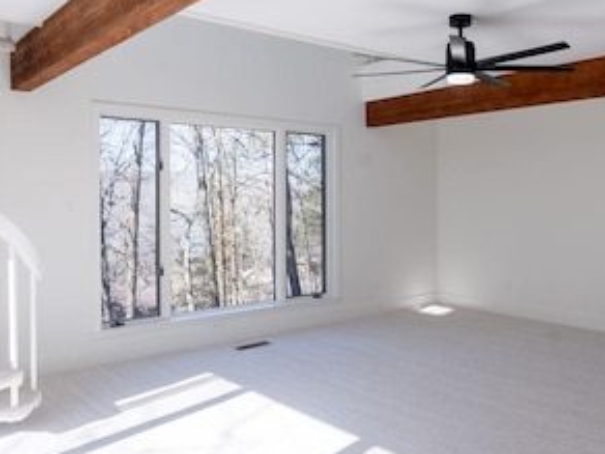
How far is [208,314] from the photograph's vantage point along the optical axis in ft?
18.8

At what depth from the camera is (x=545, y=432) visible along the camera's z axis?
333 cm

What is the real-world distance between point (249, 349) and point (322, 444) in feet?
7.28

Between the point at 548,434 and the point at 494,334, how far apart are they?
2.47 meters

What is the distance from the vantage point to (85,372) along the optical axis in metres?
4.91

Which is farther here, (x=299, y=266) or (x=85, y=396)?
(x=299, y=266)

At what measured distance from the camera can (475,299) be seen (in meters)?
7.09

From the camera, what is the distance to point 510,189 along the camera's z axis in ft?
21.7

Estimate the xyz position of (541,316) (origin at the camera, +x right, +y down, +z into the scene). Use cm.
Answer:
(269, 99, 632)

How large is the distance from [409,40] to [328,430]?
8.95ft

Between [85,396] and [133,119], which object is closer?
[85,396]

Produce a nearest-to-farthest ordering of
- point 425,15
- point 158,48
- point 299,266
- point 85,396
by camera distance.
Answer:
point 425,15, point 85,396, point 158,48, point 299,266

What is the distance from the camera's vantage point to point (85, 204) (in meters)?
5.02

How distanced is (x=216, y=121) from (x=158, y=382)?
243 centimetres

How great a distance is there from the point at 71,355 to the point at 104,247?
2.94 feet

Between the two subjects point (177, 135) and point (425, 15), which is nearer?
point (425, 15)

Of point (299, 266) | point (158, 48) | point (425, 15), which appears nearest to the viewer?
point (425, 15)

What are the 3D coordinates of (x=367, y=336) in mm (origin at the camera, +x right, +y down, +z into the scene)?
(670, 1068, 5771)

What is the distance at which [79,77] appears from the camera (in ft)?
16.3

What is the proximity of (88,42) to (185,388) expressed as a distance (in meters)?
2.42

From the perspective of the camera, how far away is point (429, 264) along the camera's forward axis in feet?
24.7

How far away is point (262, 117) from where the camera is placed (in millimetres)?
5962

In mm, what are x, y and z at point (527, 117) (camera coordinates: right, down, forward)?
(2583, -1259, 6395)
